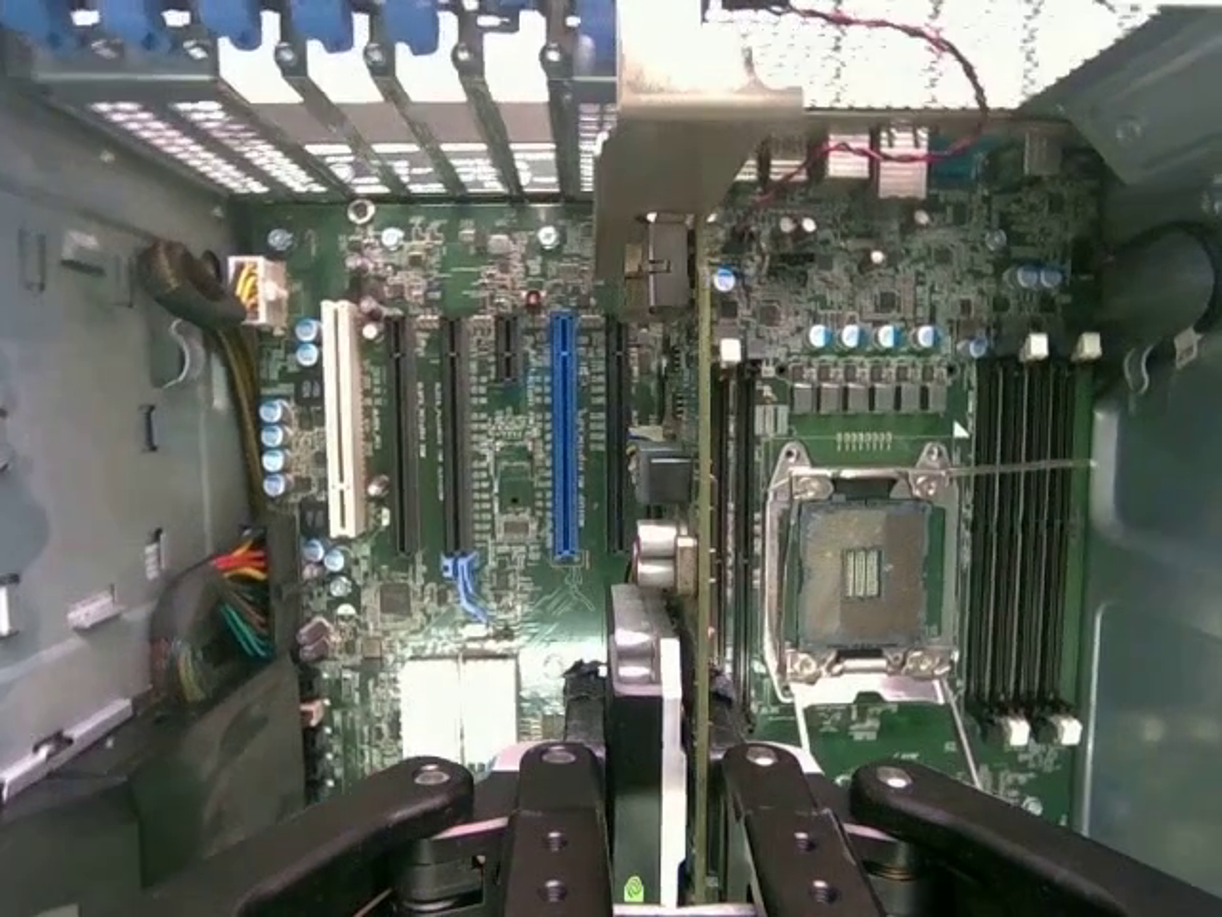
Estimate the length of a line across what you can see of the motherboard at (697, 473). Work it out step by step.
Real size ~ 31.4 cm
Endpoints: (264, 463), (1083, 482)
Size in pixels = sqrt((1083 - 264)**2 + (482 - 463)**2) = 819 px
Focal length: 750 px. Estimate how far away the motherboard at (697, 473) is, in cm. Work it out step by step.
Depth = focal length * real size / size in pixels = 750 * 31.4 / 819 = 28.8 cm
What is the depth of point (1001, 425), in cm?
28.9
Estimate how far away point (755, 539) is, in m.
0.290
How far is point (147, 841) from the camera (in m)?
0.180
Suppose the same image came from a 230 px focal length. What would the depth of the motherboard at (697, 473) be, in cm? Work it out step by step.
Depth = focal length * real size / size in pixels = 230 * 31.4 / 819 = 8.8 cm
